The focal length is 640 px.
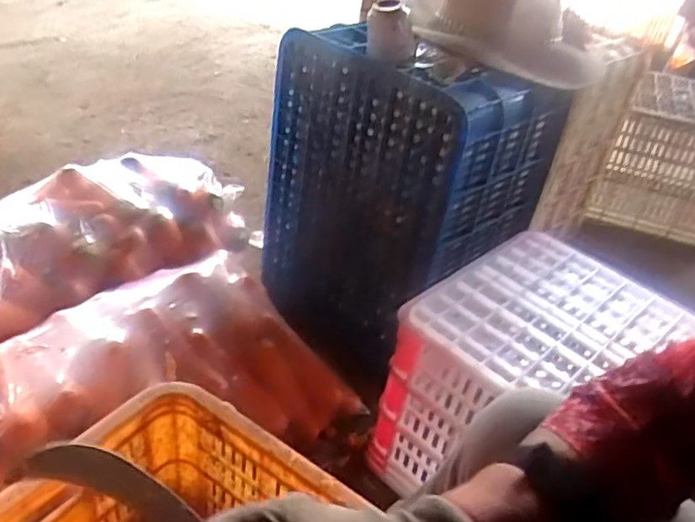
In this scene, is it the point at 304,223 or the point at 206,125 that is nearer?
the point at 304,223

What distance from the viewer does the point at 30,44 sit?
90.96 inches

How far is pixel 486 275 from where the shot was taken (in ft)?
2.90

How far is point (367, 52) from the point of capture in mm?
899

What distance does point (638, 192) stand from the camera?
1608 mm

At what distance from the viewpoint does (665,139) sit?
4.932ft

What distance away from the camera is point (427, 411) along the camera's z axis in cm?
83.3

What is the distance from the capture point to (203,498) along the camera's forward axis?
2.370ft

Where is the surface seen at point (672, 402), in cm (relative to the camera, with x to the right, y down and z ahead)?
(18.0, 7.8, 35.4)

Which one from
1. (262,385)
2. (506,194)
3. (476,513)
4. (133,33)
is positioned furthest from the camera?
(133,33)

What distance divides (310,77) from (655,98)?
1087 mm

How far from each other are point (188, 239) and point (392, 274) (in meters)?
0.35

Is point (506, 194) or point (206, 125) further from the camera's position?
point (206, 125)

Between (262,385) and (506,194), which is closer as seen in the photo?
(262,385)

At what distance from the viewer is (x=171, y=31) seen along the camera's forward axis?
2.32 metres

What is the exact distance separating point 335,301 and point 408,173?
1.047 ft

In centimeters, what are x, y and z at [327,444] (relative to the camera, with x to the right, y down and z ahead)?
(-3.0, 28.1, 97.5)

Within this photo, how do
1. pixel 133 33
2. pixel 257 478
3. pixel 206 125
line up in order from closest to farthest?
pixel 257 478 → pixel 206 125 → pixel 133 33

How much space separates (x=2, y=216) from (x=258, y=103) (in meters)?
1.09

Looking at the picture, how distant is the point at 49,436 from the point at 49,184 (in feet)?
1.62

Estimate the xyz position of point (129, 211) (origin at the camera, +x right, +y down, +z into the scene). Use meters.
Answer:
(-0.355, -0.080, 1.037)

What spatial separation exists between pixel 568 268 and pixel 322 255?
0.40 metres

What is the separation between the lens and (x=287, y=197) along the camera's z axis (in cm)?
107.3
